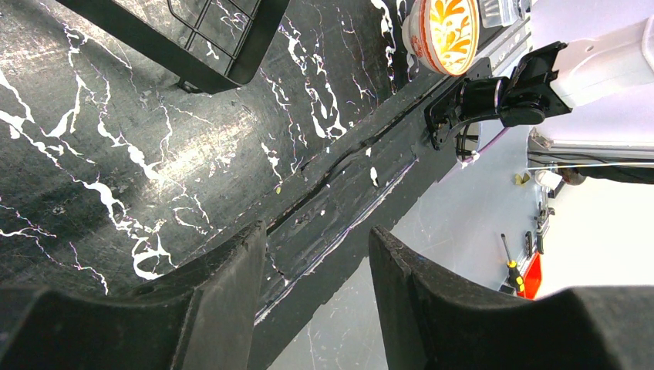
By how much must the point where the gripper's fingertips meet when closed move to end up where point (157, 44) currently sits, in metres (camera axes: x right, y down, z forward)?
(-0.090, -0.100, 0.038)

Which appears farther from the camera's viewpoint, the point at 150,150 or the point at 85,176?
the point at 150,150

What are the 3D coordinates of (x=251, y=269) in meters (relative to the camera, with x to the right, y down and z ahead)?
(-0.025, 0.029, 0.118)

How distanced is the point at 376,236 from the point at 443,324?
0.069 meters

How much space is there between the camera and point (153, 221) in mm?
255

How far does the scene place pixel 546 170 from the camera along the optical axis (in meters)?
0.774

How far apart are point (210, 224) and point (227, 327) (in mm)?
207

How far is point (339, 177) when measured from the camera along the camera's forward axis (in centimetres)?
38.3

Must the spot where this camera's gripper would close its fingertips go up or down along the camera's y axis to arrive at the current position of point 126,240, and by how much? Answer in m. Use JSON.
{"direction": "down", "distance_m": 0.020}

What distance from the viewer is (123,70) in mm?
228

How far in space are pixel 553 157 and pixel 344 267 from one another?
626 millimetres

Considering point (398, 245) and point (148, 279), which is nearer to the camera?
point (398, 245)

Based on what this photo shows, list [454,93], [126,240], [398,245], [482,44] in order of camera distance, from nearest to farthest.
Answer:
[398,245], [126,240], [454,93], [482,44]

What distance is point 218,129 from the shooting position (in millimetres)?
278

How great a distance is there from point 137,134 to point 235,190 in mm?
90

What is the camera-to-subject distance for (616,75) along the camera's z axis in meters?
0.345

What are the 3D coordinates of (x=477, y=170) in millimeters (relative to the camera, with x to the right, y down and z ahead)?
(284, -32, 601)

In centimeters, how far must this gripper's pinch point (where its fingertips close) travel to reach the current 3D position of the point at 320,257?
23.2

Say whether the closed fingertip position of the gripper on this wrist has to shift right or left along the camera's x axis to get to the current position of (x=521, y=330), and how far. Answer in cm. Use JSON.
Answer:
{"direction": "right", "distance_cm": 2.8}

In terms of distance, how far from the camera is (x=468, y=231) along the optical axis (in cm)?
61.0

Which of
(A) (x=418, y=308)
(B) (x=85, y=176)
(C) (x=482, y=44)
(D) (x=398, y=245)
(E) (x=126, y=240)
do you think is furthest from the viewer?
(C) (x=482, y=44)

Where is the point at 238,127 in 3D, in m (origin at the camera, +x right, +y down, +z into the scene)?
(-0.072, -0.053, 0.290)

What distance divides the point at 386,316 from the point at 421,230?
41.6 cm

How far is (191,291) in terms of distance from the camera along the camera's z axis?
0.071 m

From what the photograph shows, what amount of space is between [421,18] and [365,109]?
0.113m

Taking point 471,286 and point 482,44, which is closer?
point 471,286

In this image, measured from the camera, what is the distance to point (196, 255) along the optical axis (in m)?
0.281
